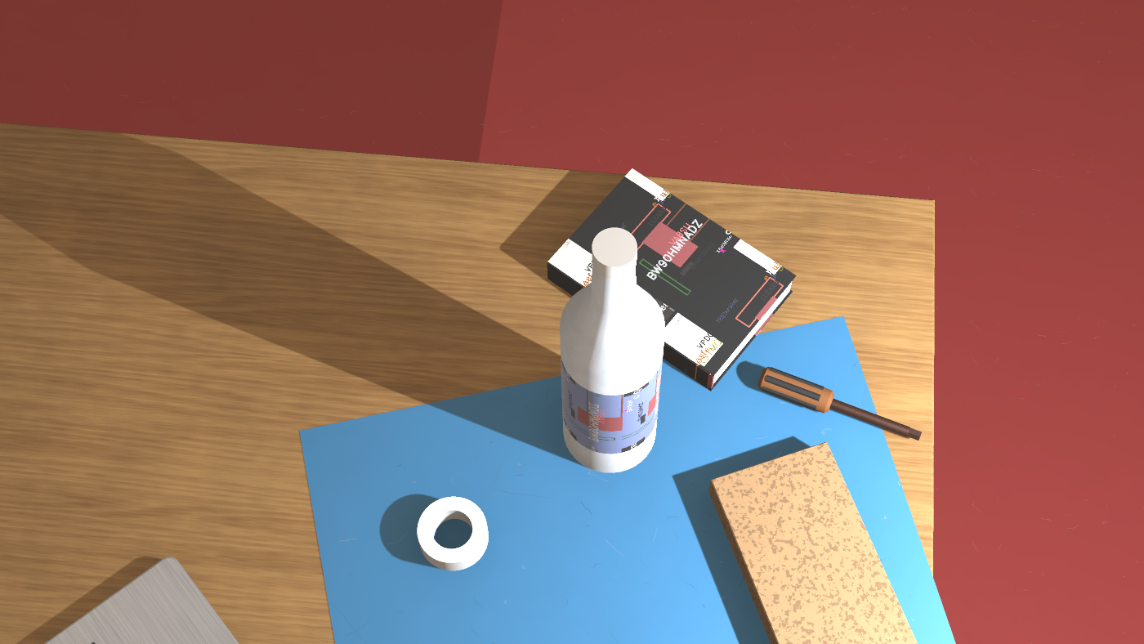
> How far from the camera would you say the book at (683,275) is?
A) 197cm
B) 70cm
C) 99cm
D) 140cm
D
> How far from the camera would you say the bottle at (611,360) is?
A) 118cm
B) 52cm
C) 79cm
D) 176cm
A
> How far from the camera would you say the screwdriver at (823,400) is?
A) 136cm
B) 80cm
A
> How far from the camera would you say pixel (498,33) is?
A) 258cm
B) 550cm
A
> How far from the camera would you say pixel (721,512) is?
A) 90cm
B) 131cm
C) 62cm
B
> How far from the camera would you say pixel (152,384) is?
A) 64cm
B) 139cm
B
